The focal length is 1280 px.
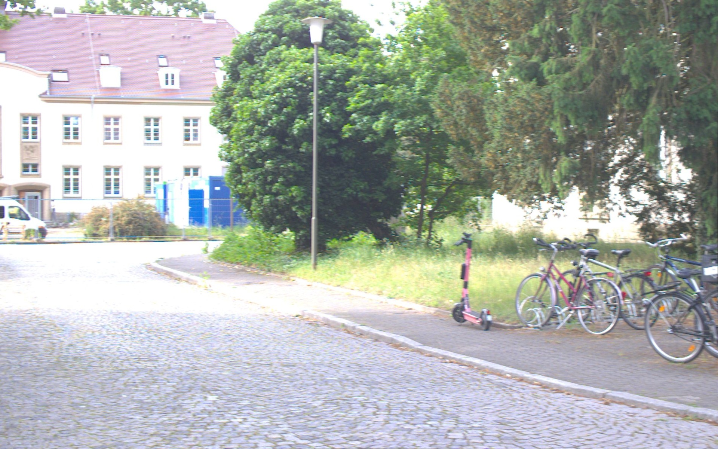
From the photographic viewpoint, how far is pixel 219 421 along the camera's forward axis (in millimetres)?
9120

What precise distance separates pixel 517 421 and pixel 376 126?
19.8 meters

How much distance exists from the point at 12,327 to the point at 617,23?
10.8m

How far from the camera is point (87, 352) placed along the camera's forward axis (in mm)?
13903

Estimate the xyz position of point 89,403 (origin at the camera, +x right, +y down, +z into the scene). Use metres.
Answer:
(-2.11, 1.44, 10.13)

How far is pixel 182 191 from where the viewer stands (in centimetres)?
7748

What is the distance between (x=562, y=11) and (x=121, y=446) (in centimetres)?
1584

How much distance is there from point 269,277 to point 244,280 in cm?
91

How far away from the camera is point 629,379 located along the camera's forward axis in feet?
38.5

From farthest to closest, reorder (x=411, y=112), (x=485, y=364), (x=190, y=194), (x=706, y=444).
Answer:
(x=190, y=194), (x=411, y=112), (x=485, y=364), (x=706, y=444)

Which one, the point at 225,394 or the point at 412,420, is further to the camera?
the point at 225,394

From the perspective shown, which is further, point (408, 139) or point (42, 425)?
point (408, 139)

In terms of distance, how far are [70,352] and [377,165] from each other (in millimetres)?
17349

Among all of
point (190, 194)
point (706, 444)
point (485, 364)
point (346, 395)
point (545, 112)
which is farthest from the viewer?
point (190, 194)

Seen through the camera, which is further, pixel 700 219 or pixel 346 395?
pixel 700 219

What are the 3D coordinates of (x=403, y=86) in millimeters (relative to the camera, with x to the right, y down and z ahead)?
(1027, -2916, 28287)

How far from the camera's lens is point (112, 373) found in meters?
11.9

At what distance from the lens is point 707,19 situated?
2049 cm

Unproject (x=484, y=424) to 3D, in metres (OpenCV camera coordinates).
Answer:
(0.91, 1.45, 9.11)

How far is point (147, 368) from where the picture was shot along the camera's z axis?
12221 mm

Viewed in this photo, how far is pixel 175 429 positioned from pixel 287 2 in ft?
80.5

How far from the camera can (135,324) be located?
1696 centimetres

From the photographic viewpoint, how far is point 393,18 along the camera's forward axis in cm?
3127
